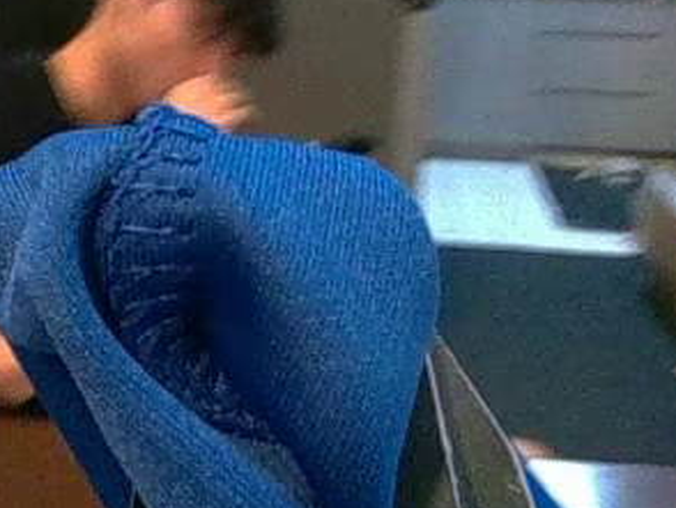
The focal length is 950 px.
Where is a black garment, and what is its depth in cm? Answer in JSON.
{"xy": [14, 99], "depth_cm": 97.1}
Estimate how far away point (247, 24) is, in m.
1.021
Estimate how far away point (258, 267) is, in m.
0.072
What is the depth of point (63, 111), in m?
1.023
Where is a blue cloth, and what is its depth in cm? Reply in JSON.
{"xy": [214, 299], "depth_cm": 7.4}
